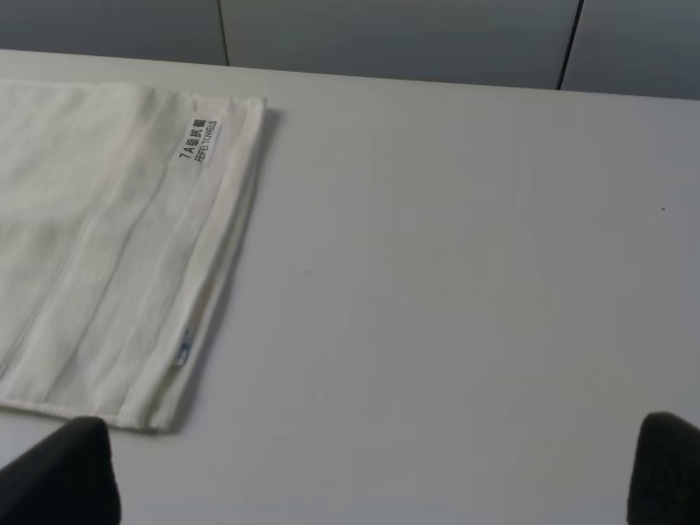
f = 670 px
What's the depth of point (358,12) in this frame in cm? No need to be exact.
Answer: 69 cm
Find which of point (509,145) and point (345,365) lies farther from the camera.
Answer: point (509,145)
Tell me the distance from the camera to point (630,276). Use cm. No need to be exact.
Answer: 49 cm
How far away does point (513,306) sit from the point where this was shot in cm? No need to be exact.
Answer: 47 cm
What depth would a depth sensor at the camera report for point (435,364) in cm? No need to be exact.
Answer: 43 cm
distance camera point (536,297)
Use cm. No need to be exact.
Answer: 47 cm
From point (358,12), how far is point (509,145) in cm? No need to be exact.
Answer: 23 cm
Estimate the real-world distance between point (345,365) and point (630,276). Use cm. No need to be exact.
Answer: 22 cm
